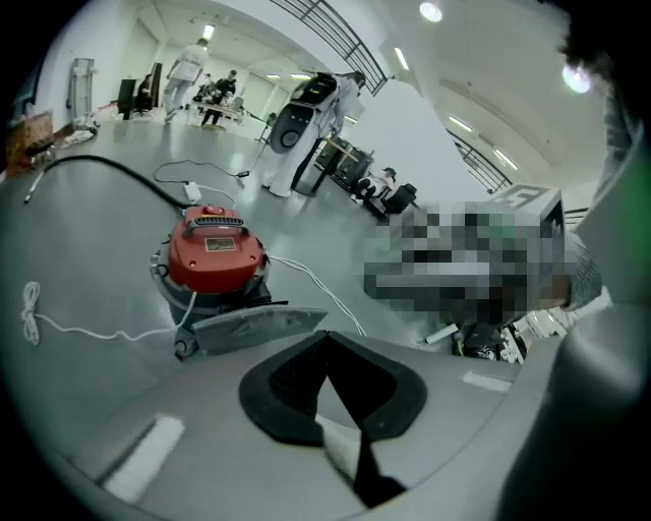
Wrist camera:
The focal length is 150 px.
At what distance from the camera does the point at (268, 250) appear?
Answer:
approx. 0.948 m
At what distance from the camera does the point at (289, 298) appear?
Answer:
approx. 0.807 m
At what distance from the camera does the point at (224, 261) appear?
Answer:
approx. 0.264 m
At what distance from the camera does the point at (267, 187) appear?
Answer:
approx. 1.529 m
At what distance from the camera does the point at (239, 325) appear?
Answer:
approx. 0.248 m
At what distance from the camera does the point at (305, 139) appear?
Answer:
approx. 1.157 m
